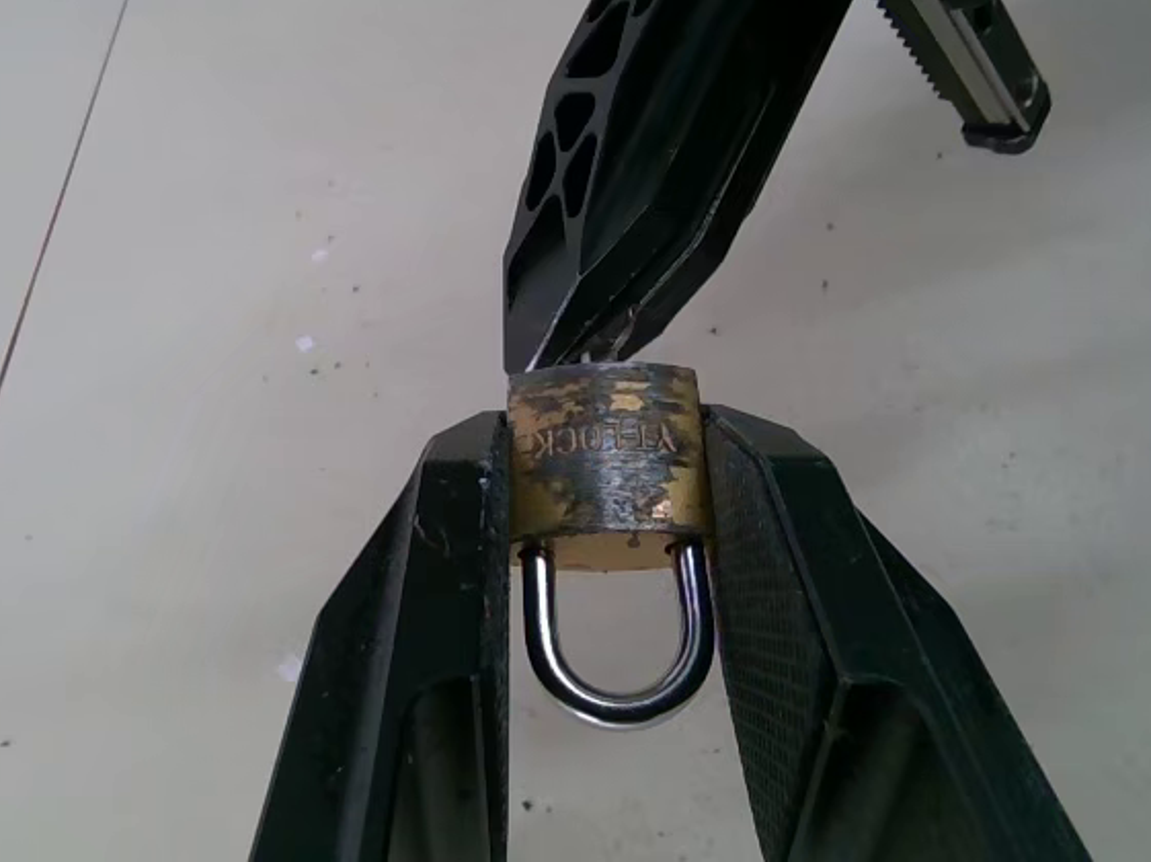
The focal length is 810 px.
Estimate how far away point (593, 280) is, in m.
0.106
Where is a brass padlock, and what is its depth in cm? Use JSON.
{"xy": [610, 471], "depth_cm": 9.0}
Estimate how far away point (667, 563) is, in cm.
9.9
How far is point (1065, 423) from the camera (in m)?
0.171
